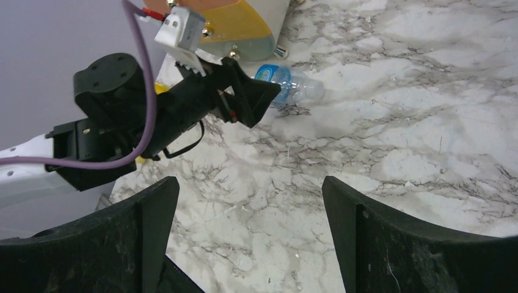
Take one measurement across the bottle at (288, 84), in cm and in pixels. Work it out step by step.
Physical size ~ 7.2 cm
Edge pixels: (286, 104), (291, 68)
Size in pixels = sqrt((291 - 286)**2 + (104 - 68)**2) = 36 px
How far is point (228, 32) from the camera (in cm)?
45.7
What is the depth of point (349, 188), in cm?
11.9
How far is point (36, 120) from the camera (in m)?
0.643
